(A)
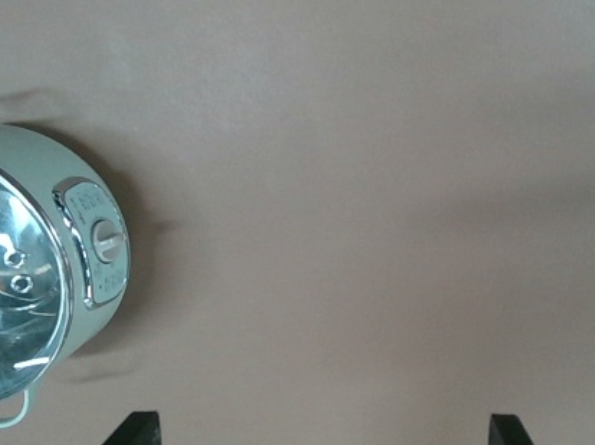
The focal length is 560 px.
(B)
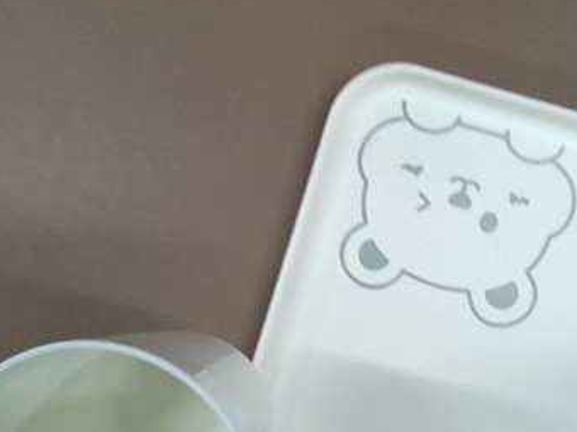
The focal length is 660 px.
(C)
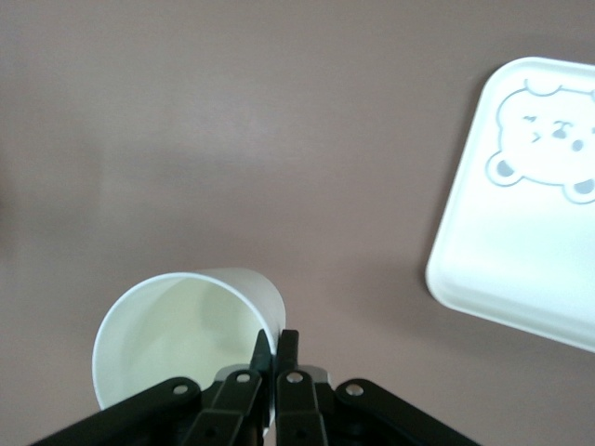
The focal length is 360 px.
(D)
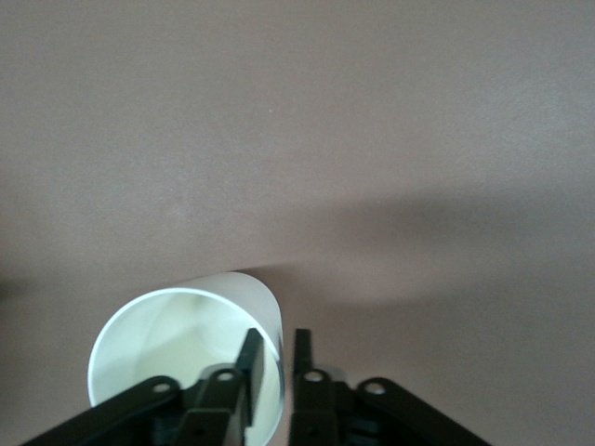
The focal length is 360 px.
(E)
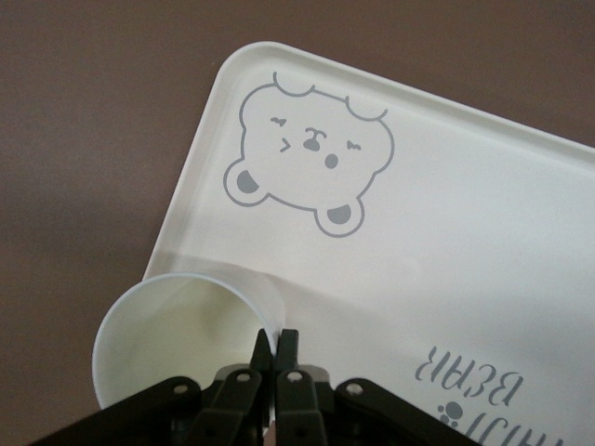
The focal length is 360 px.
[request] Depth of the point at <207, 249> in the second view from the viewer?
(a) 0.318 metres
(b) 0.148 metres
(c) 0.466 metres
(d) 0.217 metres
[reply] a
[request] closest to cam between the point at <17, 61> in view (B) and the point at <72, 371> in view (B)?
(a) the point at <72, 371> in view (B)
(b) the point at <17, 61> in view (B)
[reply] a
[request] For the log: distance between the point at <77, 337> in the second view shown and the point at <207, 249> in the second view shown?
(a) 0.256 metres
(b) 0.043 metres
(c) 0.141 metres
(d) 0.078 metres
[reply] d
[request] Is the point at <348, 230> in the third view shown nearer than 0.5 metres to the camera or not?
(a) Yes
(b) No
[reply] a
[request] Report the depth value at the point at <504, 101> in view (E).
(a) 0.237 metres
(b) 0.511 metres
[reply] a
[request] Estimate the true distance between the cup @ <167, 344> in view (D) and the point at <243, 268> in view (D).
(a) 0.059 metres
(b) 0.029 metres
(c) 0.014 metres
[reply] a
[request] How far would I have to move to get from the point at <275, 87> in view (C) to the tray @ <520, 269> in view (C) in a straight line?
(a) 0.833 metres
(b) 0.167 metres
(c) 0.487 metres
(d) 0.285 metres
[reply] d
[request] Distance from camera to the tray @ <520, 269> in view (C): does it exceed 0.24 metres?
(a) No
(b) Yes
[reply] b
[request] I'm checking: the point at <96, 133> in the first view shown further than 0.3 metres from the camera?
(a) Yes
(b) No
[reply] a
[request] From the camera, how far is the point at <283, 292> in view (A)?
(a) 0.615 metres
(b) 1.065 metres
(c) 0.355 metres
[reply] a
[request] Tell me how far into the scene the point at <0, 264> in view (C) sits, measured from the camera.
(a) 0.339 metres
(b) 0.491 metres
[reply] b
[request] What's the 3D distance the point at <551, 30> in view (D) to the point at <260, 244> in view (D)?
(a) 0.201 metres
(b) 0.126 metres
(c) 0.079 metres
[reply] a
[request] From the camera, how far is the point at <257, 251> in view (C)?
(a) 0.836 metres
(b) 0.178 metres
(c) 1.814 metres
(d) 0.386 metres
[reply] d
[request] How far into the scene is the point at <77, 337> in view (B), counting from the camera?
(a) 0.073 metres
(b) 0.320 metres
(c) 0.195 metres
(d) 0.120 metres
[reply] b
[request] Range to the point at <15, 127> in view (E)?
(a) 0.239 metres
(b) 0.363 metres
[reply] a
